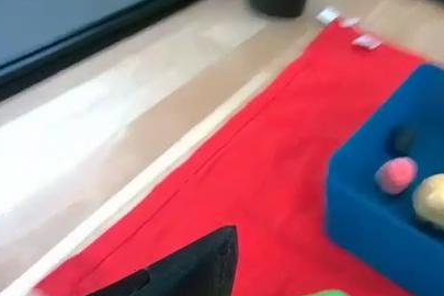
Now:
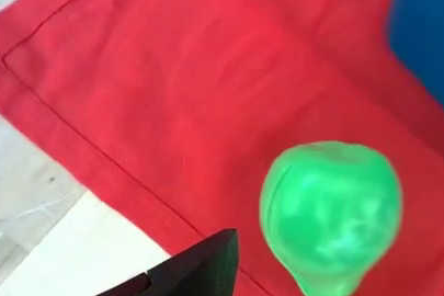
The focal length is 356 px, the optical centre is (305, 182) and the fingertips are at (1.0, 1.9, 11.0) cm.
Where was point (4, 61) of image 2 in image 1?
[79, 285]
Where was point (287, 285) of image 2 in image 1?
out of view
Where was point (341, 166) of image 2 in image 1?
out of view
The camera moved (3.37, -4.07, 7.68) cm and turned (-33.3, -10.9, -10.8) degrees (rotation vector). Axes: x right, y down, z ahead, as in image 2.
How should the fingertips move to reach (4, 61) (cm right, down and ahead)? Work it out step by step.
Same point in image 1: (79, 285)
Lens distortion: small
With the camera's turn undone = (79, 285) rotated by (33.3, 10.9, 10.8) degrees = (165, 36)
Parallax in x = 165 - 4 = 161 px
Pixels from centre = 165 - 305 = -140 px
Depth = (focal length * move right - pixels from centre * move ahead) / parallax = (356 * 3.37 - (-140) * 7.68) / 161 = (1199.72 - (-1075.2)) / 161 = 2274.92 / 161 = 14.1 cm
Right of the camera ≈ -12.1 cm
Down from the camera ≈ -4.9 cm
Offset = (right, down, depth) - fingertips = (-12.1, -4.9, 14.1) - (1.0, 1.9, 11.0) = (-13.1, -6.8, 3.1) cm
Between the fingers? no
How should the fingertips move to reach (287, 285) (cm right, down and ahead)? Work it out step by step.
Same point in image 1: out of view, so can't triangulate
Estimated depth ≈ 14.5 cm
Right of the camera = (x - centre x) * depth / focal length = (287 - 305) * 14.5 / 356 = -0.7 cm
Down from the camera = (y - centre y) * depth / focal length = (285 - 182) * 14.5 / 356 = 4.2 cm
Offset = (right, down, depth) - fingertips = (-0.7, 4.2, 14.5) - (1.0, 1.9, 11.0) = (-1.7, 2.3, 3.5) cm
Between the fingers? no
